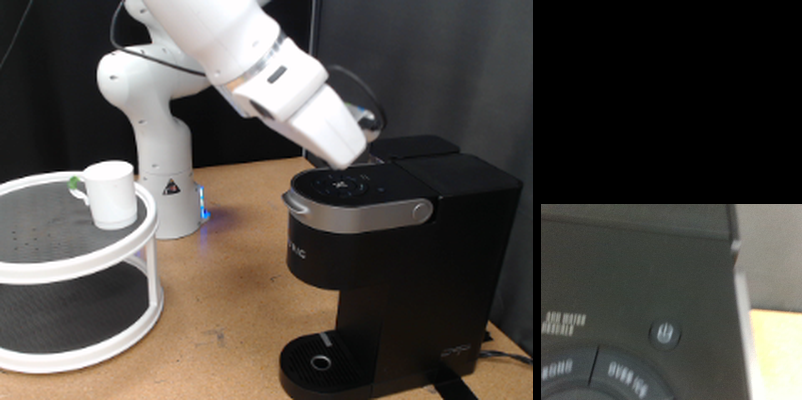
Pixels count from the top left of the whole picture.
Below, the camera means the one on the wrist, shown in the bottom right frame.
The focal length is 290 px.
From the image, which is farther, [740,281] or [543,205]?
[543,205]

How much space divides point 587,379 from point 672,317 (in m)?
0.040

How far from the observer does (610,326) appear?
0.111 meters

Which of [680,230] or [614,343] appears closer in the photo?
[614,343]

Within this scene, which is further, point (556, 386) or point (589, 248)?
point (589, 248)

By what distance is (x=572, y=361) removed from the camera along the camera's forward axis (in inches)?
3.90

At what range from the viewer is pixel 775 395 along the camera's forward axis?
0.429 meters

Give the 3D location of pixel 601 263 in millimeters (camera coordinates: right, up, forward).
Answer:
(-32, 18, 132)

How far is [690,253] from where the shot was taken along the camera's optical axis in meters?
0.143

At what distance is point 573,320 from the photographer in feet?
0.364

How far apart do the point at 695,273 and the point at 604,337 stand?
52 millimetres

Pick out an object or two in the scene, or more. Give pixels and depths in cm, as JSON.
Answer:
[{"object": "black top panel", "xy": [627, 295], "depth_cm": 12.2}, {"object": "round power button", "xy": [665, 334], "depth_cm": 11.1}]

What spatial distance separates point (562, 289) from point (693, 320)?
56 mm

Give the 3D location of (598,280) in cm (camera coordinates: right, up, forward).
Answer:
(-3.2, 0.9, 12.5)

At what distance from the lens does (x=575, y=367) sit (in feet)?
0.321

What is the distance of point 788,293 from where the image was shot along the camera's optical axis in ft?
1.747

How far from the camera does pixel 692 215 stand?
16.4 cm

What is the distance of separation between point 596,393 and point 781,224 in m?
0.430
